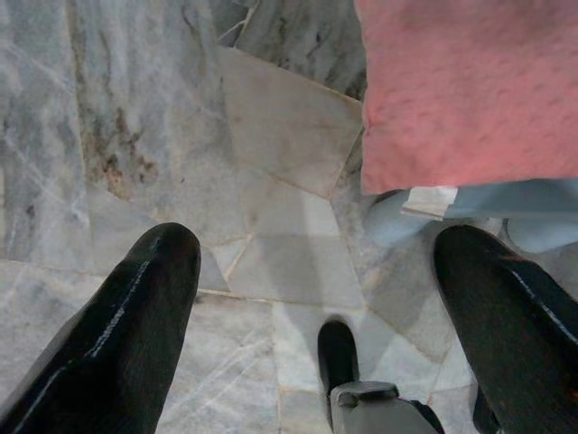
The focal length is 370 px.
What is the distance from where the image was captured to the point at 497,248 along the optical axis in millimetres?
84

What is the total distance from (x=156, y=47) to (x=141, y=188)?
11.92 inches

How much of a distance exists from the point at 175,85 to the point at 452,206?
607 millimetres

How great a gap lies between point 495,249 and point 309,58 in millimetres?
737

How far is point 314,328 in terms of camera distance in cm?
67.9

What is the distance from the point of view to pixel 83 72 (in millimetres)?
776

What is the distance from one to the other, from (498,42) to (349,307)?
1.567 feet

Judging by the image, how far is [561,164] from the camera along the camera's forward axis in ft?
1.08

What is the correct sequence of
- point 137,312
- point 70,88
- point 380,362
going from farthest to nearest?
point 70,88 → point 380,362 → point 137,312

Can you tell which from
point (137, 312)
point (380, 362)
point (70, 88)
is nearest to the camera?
point (137, 312)

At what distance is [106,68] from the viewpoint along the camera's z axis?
77.4 centimetres

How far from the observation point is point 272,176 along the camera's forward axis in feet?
2.35

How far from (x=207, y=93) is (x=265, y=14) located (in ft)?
0.68

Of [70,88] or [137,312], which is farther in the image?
[70,88]

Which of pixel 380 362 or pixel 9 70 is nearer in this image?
pixel 380 362

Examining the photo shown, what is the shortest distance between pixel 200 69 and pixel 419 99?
546 mm

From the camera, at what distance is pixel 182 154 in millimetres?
736

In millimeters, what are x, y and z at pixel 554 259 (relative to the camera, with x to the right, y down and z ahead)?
(476, 72, 668)

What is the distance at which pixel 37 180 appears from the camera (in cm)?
75.5

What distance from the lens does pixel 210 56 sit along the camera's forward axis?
0.76 metres

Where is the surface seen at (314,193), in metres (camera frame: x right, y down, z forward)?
(0.042, -0.050, 0.707)

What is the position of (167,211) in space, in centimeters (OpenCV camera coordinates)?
(-24.6, -1.6, 72.4)

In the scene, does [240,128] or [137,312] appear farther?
[240,128]
